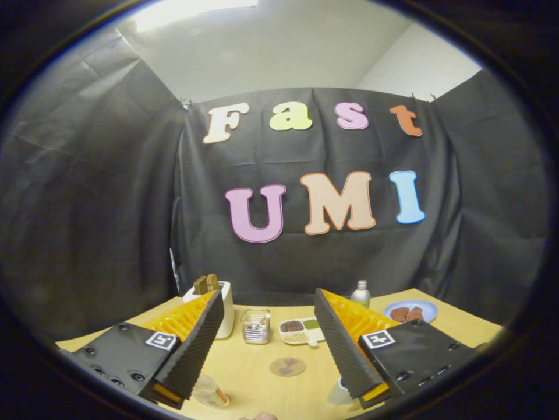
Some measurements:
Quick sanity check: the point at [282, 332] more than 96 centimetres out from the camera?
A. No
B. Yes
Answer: A.
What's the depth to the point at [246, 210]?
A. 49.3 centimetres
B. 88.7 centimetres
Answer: B.
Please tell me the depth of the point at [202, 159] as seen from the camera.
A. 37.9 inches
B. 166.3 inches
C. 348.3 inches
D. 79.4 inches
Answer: A.
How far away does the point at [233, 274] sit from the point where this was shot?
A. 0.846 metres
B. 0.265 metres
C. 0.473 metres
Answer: A.
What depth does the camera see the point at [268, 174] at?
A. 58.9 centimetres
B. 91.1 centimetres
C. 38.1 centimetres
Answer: B.
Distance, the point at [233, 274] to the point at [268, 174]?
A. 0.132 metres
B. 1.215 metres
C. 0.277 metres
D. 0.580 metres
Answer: D.
